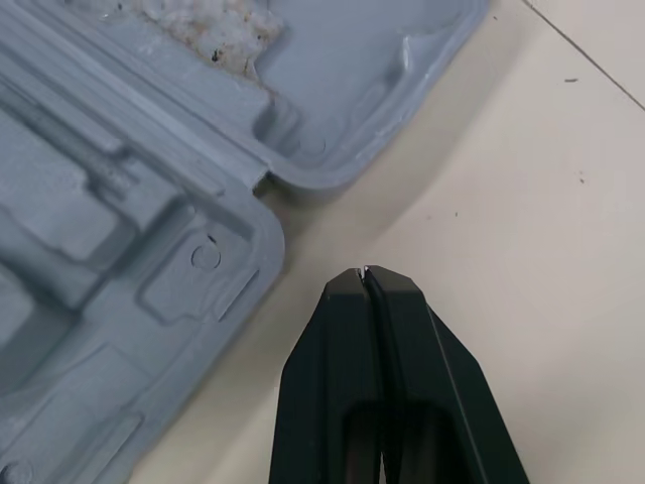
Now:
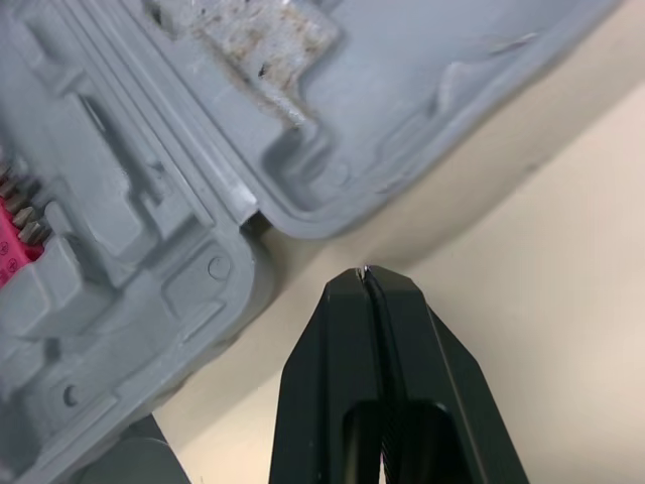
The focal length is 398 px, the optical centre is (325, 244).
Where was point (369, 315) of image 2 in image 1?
on the gripper
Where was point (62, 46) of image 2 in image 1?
out of view
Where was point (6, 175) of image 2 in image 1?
out of view
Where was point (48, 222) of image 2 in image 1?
out of view
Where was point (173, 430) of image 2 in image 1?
out of view
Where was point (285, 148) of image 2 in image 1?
moved
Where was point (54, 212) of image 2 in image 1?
out of view
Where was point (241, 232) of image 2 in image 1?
moved
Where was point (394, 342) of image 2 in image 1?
on the gripper
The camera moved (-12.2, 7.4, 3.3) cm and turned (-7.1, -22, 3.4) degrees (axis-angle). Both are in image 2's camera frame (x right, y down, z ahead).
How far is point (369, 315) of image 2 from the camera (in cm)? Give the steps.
Match in image 1: it moves with the camera, so can't triangulate
Depth by eye ≈ 7.1 cm
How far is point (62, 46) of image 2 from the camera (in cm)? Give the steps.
Match in image 1: out of view, so can't triangulate
Depth by eye ≈ 15.8 cm
